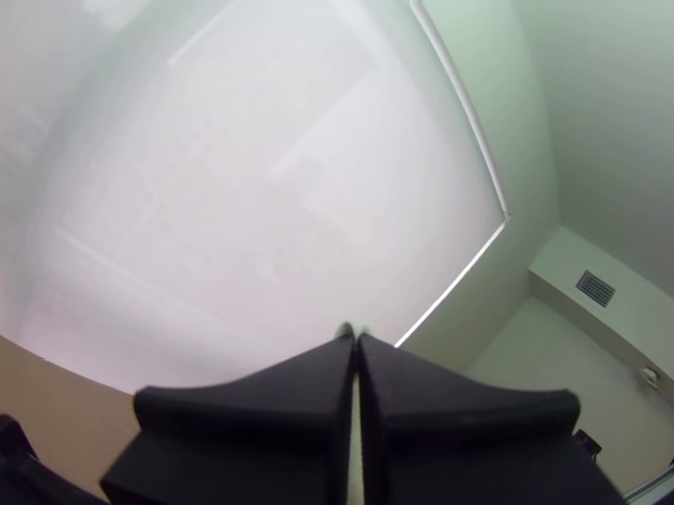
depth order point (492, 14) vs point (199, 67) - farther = point (492, 14)
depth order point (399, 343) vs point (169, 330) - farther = point (399, 343)
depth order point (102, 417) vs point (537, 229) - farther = point (537, 229)
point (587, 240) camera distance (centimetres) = 145.3
